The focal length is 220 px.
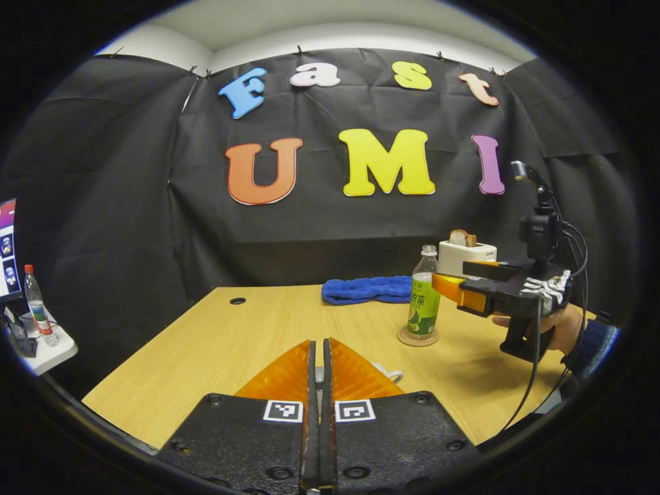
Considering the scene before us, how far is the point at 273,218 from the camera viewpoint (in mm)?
744

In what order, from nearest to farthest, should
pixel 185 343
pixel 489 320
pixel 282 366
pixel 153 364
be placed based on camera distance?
1. pixel 282 366
2. pixel 153 364
3. pixel 185 343
4. pixel 489 320

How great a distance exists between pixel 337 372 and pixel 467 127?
3.412 ft

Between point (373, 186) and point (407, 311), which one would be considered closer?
point (407, 311)

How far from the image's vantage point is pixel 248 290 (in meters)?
0.709

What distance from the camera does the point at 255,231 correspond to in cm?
74.7

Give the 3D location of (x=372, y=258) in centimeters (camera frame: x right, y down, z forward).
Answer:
(14.5, 4.4, 74.1)

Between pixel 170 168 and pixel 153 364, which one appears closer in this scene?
pixel 153 364

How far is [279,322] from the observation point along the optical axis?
488 millimetres

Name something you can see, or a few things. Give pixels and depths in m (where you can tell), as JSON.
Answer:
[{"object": "white teapot", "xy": [390, 375]}, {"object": "wooden table", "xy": [263, 330], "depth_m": 0.444}, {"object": "coaster", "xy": [416, 337], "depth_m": 0.377}, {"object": "teapot lid", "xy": [318, 375]}, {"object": "side table", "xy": [43, 350]}]

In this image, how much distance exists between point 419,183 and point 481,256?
1.192ft

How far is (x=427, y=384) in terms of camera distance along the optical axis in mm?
246

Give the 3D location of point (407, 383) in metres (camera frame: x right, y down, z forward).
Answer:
(0.122, 0.232, 0.259)

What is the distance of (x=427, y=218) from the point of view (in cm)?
71.8

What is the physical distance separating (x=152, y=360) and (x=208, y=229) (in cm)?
59.9

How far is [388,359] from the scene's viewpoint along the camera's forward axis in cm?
32.9

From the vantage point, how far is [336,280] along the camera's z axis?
0.700m

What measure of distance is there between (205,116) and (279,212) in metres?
0.673
